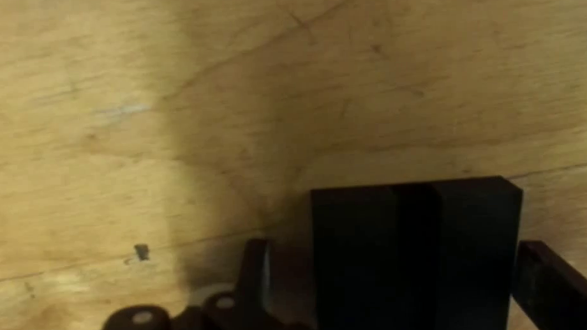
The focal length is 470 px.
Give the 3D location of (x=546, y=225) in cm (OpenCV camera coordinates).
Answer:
(8.6, 2.0, 15.7)

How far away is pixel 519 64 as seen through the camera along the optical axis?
0.461 ft

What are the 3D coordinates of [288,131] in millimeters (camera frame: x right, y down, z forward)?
(-2, -10, 144)

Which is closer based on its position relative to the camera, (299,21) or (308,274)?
(299,21)

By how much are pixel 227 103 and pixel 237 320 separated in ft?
0.212

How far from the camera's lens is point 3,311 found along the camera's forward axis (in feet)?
0.524

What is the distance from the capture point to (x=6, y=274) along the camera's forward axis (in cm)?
15.5

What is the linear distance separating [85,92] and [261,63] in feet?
0.170

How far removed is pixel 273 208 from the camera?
152mm

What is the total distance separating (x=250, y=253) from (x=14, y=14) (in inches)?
3.66

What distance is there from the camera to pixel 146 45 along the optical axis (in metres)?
0.136

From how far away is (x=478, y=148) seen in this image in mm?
147

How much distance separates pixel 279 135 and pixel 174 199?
0.130 ft

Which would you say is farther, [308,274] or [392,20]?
[308,274]

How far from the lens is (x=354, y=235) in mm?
140

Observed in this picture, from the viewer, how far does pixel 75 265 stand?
15.5 centimetres

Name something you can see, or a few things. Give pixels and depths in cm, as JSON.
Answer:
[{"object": "small block", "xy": [358, 260], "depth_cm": 14.2}]

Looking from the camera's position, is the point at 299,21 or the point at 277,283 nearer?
the point at 299,21
